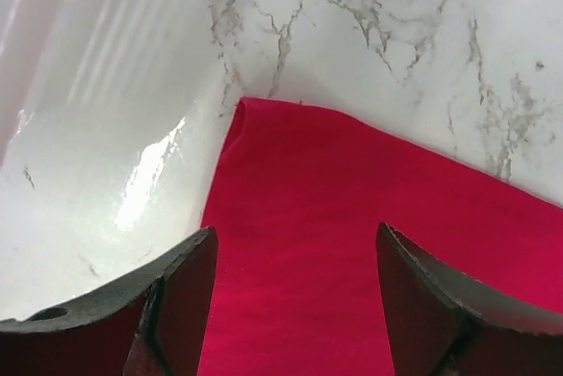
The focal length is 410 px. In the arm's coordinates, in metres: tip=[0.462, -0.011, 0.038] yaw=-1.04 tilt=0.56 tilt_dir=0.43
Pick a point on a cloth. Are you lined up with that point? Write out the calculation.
Cloth: pixel (297, 357)
Spot straight below the gripper: (292, 215)
Gap right in the picture ≈ 0.002 m
Gap up in the picture ≈ -0.076 m
Picture right, in the arm's axes = (cos(yaw), sin(yaw)) = (cos(-1.04), sin(-1.04)) = (0.506, -0.862)
Picture up, in the arm's axes = (-sin(yaw), cos(yaw)) = (0.862, 0.506)
Move = gap right × picture right + gap up × picture up = 0.002 × (0.506, -0.862) + (-0.076) × (0.862, 0.506) = (-0.065, -0.040) m
Target = tip + move = (0.462, -0.011) + (-0.065, -0.040) = (0.397, -0.051) m
Length of the move = √((-0.065)² + (-0.040)²) = 0.076 m
Lined up (within 0.02 m)? 0.076 ≥ 0.02, so no
